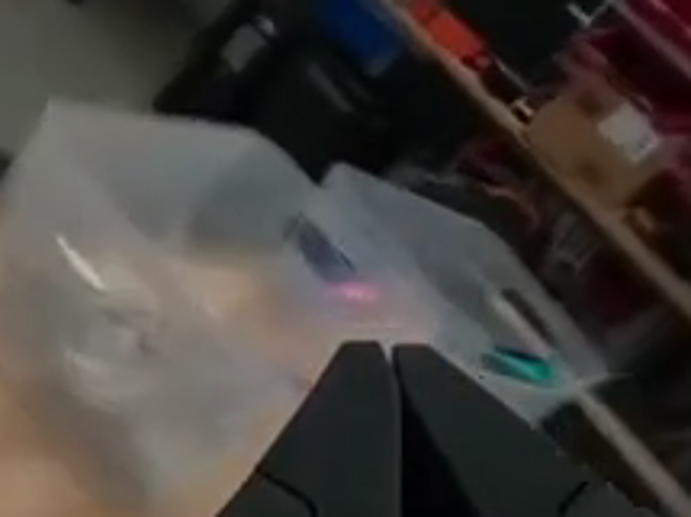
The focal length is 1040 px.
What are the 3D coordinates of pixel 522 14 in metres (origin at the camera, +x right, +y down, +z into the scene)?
(0.792, -1.101, 4.676)

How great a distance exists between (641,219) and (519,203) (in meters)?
0.35

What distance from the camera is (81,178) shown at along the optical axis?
1.151 ft

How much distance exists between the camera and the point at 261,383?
1.113 ft

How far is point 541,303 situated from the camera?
2.510 ft

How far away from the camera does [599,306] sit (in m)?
3.37

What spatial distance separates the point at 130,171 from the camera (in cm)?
45.5

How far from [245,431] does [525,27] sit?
4.54m

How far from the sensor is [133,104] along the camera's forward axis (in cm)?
329.4

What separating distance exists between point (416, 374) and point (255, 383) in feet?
0.81

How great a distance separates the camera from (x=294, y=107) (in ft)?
10.21

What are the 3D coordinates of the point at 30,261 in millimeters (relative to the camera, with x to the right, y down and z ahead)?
(-112, 1, 365)

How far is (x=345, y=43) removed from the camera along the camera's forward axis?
11.229 ft

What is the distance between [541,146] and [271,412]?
8.902ft

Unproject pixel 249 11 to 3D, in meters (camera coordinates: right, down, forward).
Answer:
(-0.309, -0.789, 3.283)

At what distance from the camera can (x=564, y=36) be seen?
4664mm

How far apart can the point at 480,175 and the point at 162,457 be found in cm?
304.4

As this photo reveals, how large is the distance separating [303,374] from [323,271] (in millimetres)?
72
